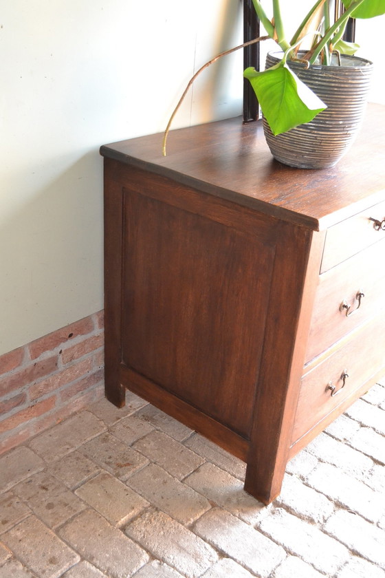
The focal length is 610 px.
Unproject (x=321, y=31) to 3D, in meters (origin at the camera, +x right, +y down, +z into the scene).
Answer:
(0.46, -0.92, 2.19)

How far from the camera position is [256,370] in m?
1.63

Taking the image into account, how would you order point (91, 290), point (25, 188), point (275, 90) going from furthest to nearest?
point (91, 290)
point (25, 188)
point (275, 90)

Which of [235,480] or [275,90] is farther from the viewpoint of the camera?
[235,480]

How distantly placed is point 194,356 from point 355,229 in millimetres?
583

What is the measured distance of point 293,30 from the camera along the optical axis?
212 centimetres

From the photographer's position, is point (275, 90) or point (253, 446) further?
point (253, 446)

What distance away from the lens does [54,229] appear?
68.2 inches

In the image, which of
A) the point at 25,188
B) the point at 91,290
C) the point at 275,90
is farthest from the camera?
the point at 91,290

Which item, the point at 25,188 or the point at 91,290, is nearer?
the point at 25,188

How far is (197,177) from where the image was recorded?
1.53m

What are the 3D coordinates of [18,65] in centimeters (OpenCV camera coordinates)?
(-42, -53, 147)

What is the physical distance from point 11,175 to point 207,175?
0.50m

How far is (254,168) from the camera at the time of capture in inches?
64.2

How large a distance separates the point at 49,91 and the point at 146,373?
90cm

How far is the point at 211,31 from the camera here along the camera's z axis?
1877mm

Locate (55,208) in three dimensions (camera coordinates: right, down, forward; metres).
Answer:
(-0.38, -0.22, 1.71)

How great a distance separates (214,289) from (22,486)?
0.79 meters

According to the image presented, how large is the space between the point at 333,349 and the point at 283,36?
0.86 meters

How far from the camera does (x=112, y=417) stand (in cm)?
204

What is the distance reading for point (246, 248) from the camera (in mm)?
1527

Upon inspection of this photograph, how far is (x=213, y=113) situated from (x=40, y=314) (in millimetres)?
860

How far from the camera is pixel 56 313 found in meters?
1.85
